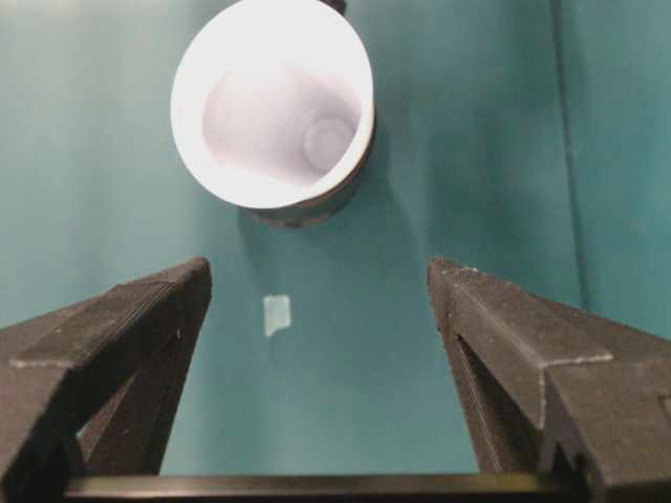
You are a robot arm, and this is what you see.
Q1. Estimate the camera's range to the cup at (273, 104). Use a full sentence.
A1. The estimated depth of the cup at (273, 104) from the camera is 30.7 centimetres.

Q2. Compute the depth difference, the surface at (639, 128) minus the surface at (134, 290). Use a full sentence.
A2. Depth-wise, the surface at (639, 128) exceeds the surface at (134, 290) by 22.8 centimetres.

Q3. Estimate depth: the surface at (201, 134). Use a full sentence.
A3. In camera coordinates, the surface at (201, 134) has a depth of 26.4 centimetres.

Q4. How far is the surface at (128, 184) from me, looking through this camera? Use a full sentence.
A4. From where the picture was taken, the surface at (128, 184) is about 33.9 centimetres away.

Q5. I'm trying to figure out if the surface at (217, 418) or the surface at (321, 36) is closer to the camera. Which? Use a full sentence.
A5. Of the surface at (217, 418) and the surface at (321, 36), the shallower in depth is the surface at (321, 36).

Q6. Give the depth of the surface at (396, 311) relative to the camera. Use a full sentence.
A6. The camera's distance to the surface at (396, 311) comes out to 33.3 centimetres.

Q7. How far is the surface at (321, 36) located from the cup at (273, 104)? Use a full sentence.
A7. The actual distance between the surface at (321, 36) and the cup at (273, 104) is close to 5.3 centimetres.

